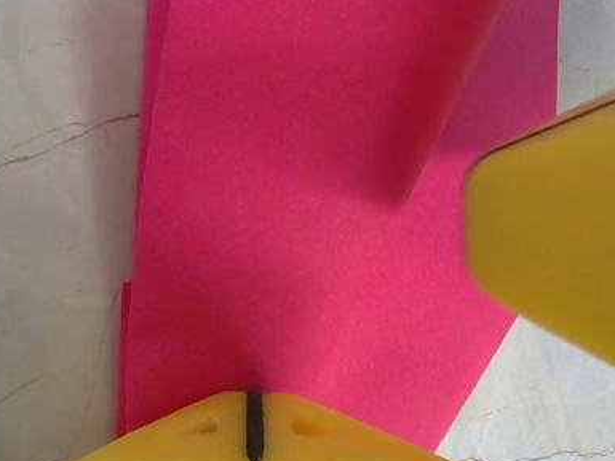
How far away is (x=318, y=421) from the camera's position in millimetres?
81

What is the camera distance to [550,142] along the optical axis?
0.064m

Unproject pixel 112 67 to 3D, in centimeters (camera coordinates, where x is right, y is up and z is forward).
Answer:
(-2.5, 2.1, 7.9)

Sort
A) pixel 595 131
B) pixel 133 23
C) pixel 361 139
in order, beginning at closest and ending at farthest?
pixel 595 131, pixel 133 23, pixel 361 139

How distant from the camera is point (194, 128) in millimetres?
84

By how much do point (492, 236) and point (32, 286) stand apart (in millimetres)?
55

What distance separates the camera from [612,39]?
158mm

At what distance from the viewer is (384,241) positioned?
4.31 inches

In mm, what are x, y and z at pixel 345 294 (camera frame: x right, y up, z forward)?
(6, -10, 104)

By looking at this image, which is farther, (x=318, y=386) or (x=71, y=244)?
(x=318, y=386)

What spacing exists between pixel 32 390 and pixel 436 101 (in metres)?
0.080

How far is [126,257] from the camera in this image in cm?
8.3

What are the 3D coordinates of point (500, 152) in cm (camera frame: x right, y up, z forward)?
(2.1, 0.9, 6.9)

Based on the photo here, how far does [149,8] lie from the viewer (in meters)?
0.080

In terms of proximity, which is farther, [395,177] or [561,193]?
[395,177]

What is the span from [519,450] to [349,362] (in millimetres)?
64

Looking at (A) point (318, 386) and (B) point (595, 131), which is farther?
(A) point (318, 386)

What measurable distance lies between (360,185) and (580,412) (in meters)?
0.100

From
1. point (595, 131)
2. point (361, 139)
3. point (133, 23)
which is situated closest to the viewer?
point (595, 131)

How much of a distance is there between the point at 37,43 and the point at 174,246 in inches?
1.23

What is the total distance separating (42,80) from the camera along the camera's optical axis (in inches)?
2.88

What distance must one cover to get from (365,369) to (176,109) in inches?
2.19

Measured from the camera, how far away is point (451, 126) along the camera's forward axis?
0.391 ft
